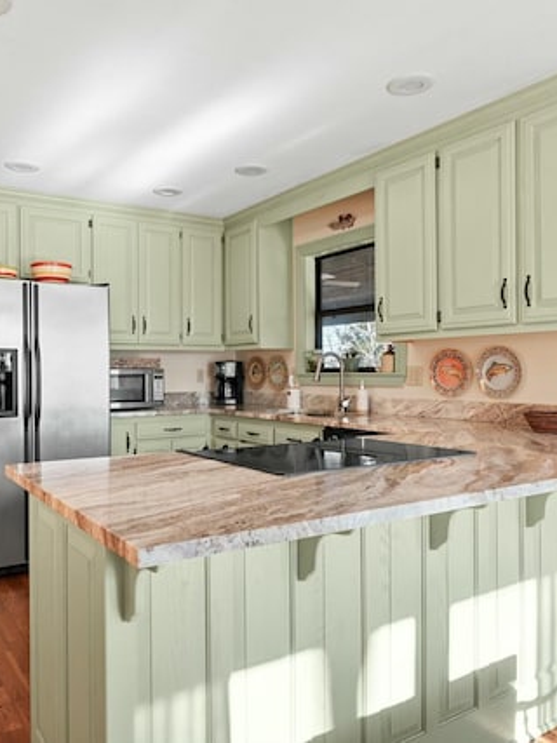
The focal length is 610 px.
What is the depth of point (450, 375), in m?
3.35
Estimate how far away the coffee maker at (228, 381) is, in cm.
497.7
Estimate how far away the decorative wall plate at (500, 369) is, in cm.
309.4
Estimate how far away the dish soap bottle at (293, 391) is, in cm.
438.7
